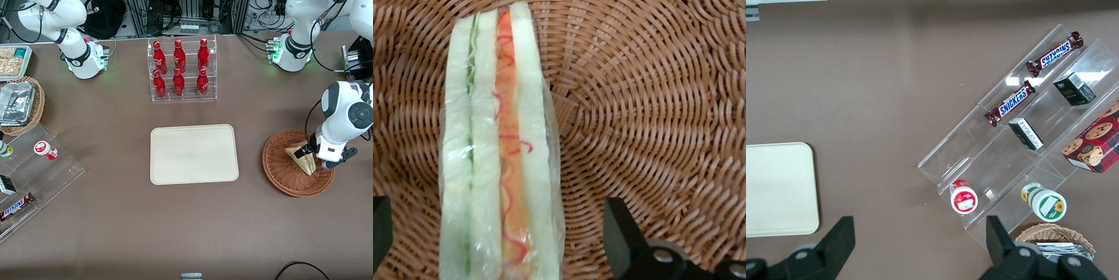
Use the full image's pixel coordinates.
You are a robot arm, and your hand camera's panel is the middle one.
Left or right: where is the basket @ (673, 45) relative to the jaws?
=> right
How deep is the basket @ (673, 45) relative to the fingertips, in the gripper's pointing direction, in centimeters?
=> 7 cm
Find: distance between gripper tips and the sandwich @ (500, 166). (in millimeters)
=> 21 mm
